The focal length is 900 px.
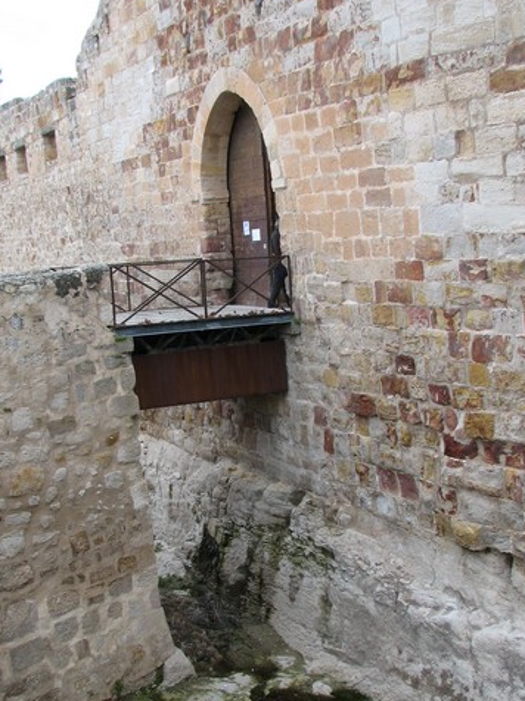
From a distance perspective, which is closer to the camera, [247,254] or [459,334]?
[459,334]

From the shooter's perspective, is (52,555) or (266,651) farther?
(266,651)

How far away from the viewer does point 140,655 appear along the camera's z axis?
6.02 m

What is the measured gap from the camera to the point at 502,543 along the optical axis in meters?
5.58

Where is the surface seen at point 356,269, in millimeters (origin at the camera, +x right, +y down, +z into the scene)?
(681, -589, 6618)

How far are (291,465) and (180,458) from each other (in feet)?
7.47

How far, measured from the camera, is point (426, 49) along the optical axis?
18.7ft

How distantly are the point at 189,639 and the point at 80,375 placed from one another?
2508mm

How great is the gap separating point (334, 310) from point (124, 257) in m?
4.31

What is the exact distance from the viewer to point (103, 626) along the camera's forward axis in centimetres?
585

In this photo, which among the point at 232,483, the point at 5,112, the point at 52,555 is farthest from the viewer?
the point at 5,112

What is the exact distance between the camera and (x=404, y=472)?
633 cm

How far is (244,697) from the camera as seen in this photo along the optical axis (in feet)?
19.9

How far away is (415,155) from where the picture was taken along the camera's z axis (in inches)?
232

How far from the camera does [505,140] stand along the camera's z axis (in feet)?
17.4

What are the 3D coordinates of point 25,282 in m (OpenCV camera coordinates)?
(-1.43, -0.41, 5.44)

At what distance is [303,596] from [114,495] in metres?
2.07

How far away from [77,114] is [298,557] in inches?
264

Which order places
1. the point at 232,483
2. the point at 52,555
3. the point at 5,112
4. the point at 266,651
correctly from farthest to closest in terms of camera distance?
the point at 5,112, the point at 232,483, the point at 266,651, the point at 52,555

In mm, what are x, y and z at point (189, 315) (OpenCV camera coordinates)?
(-628, -304, 7771)

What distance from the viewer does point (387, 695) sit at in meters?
6.11

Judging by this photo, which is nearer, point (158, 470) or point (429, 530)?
point (429, 530)

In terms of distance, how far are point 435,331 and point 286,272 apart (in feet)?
6.08
